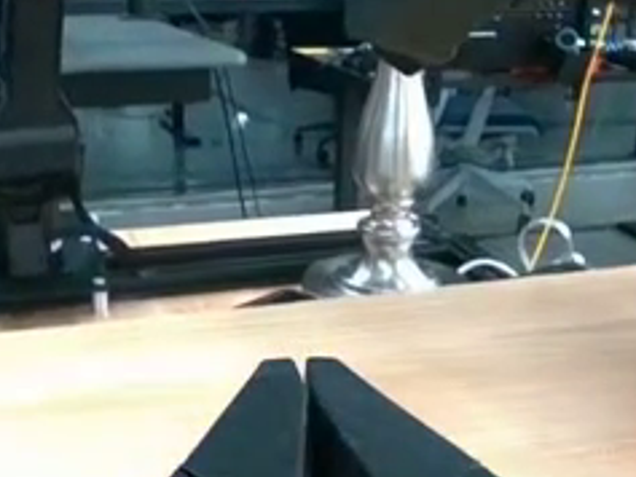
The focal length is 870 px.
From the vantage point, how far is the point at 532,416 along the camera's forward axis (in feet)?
0.883

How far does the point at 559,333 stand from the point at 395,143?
1.084ft

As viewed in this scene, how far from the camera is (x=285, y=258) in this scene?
0.794 meters

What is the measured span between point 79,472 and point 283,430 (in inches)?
6.34

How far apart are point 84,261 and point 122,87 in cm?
44.6

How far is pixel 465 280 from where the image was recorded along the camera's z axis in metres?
0.693

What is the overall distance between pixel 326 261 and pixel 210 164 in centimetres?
292.4

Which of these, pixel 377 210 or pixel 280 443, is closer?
pixel 280 443

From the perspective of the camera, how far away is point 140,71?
1.102m

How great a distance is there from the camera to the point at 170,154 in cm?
354.4

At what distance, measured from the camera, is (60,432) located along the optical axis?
0.243m

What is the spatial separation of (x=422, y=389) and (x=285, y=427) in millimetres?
204

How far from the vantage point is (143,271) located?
757mm

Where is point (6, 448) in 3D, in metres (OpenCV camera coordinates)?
(-0.086, 0.058, 0.233)

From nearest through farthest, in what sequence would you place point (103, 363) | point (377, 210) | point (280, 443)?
1. point (280, 443)
2. point (103, 363)
3. point (377, 210)

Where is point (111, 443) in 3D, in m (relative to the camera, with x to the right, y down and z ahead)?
(-0.058, 0.057, 0.239)

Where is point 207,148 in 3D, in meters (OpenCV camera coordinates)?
(-0.459, -0.369, 3.581)

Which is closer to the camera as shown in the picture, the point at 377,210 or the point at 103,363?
the point at 103,363

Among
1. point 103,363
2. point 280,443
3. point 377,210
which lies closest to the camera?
point 280,443

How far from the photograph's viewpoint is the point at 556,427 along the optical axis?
10.35 inches

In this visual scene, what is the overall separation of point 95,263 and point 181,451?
49.4 cm

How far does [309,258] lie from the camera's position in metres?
0.801

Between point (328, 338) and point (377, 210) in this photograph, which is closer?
point (328, 338)
